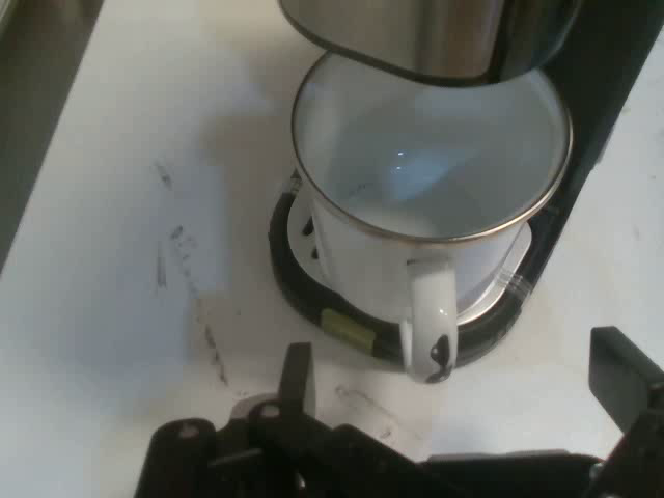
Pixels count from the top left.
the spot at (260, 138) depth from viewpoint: 31.8 cm
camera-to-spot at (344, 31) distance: 14.1 cm
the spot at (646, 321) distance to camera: 27.0 cm
